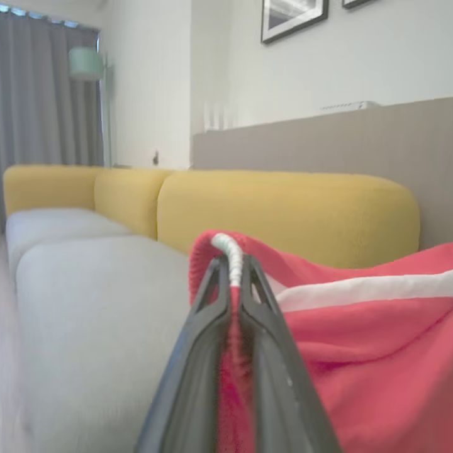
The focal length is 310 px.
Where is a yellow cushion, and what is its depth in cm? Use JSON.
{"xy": [340, 219], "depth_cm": 72.6}
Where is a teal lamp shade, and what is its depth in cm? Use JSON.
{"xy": [83, 55], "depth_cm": 260.5}
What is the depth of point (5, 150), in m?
2.817
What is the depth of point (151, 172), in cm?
170.4
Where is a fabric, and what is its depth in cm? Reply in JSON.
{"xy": [13, 114], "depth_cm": 280.4}
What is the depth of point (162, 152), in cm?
214.4
